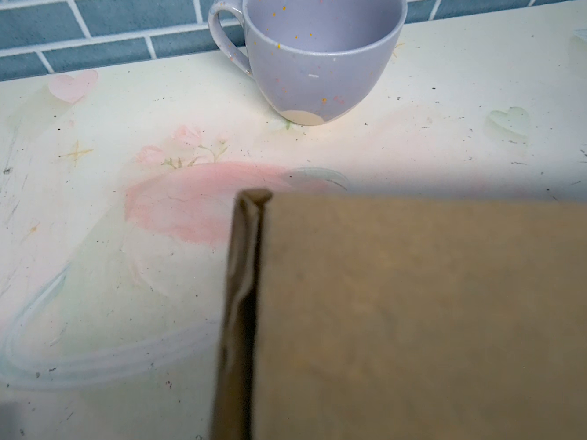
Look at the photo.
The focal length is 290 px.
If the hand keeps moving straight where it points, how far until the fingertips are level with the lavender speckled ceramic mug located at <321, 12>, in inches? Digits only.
10.2
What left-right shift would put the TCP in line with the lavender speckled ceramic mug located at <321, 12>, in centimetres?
6.3 right
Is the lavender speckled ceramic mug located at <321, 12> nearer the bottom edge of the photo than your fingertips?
no
